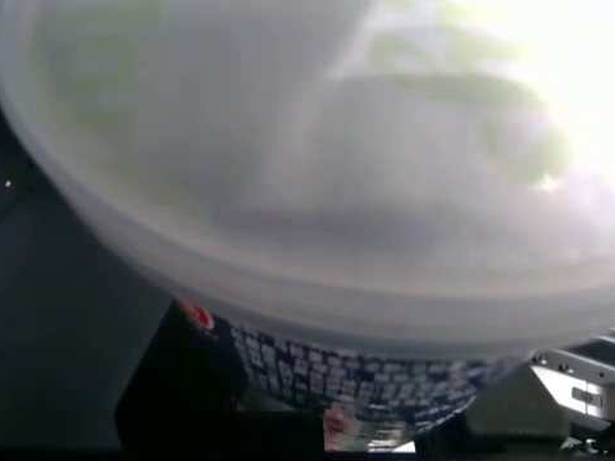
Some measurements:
[request] Please tell me the depth of the surface at (39, 406) as seen from the camera.
[reply] 24.6 centimeters.
[request] Please tell me the depth of the surface at (132, 319) as seen from the camera.
[reply] 28.5 centimeters.
[request] Please tell me the depth of the surface at (611, 368) as seen from the camera.
[reply] 42.1 centimeters.
[request] Please tell me the depth of the surface at (106, 305) as seen from the camera.
[reply] 28.9 centimeters.
[request] Please tell me the depth of the surface at (131, 329) as seen from the camera.
[reply] 28.1 centimeters.
